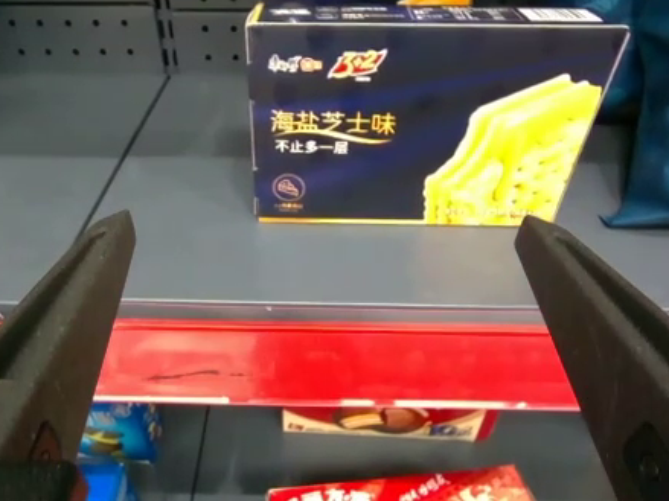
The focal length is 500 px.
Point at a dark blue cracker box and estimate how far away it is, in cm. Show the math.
Position in the image: (425, 105)
Edges: (252, 113), (593, 118)
Apparent size = sqrt((593 - 252)^2 + (118 - 113)^2) = 341 px
Real size: about 15.8 cm
Depth = focal length * real size / apparent size = 500 * 15.8 / 341 = 23.2 cm
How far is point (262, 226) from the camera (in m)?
0.273
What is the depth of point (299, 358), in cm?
22.7
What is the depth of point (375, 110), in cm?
23.2
